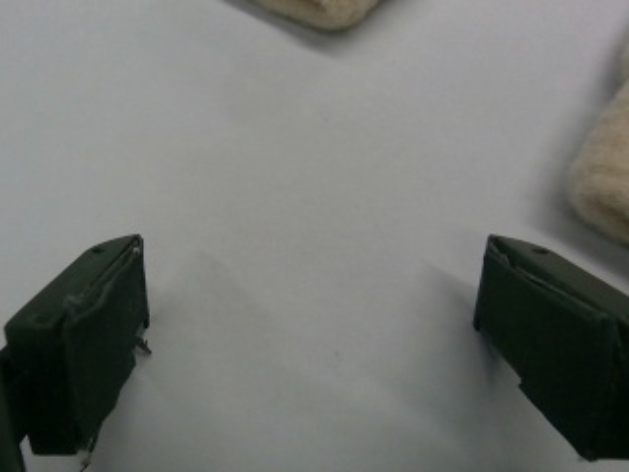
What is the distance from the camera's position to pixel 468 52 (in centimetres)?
15.7

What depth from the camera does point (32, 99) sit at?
133 millimetres

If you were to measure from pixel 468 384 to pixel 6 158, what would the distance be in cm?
14.4

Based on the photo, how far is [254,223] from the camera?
119 mm

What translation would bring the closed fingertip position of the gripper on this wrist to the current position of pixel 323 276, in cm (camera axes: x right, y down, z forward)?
(0.4, 0.4, 0.0)

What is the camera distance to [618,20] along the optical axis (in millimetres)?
172

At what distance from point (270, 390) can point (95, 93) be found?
0.365ft

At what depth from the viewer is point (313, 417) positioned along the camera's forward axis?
0.319 feet

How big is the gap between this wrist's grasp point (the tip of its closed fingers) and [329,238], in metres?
0.010

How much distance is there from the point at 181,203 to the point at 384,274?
0.196 ft

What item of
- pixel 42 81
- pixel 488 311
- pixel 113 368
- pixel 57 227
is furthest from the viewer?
pixel 42 81

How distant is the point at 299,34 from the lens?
155mm

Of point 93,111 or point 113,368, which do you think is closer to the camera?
point 113,368

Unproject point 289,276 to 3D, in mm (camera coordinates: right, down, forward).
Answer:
(-7, 11, 112)

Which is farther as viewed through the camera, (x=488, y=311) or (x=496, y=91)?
(x=496, y=91)

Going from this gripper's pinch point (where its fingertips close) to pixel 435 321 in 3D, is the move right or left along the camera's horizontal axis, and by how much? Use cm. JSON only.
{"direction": "right", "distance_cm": 3.2}

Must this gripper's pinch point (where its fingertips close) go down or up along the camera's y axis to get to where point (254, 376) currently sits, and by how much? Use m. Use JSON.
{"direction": "down", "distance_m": 0.027}

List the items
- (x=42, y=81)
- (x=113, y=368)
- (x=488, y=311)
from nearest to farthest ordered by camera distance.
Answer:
(x=113, y=368) < (x=488, y=311) < (x=42, y=81)

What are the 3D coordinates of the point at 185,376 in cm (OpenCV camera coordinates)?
(-3.0, 3.3, 9.8)

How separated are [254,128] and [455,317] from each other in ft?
0.262

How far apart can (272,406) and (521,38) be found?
155mm

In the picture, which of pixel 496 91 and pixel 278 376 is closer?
pixel 278 376

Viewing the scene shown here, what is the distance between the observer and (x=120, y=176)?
0.400 feet

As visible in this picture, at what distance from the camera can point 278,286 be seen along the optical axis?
11.1cm

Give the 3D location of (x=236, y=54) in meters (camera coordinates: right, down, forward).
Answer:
(-0.028, -0.064, 0.149)

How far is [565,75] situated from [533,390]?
0.122 m

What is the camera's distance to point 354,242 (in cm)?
11.9
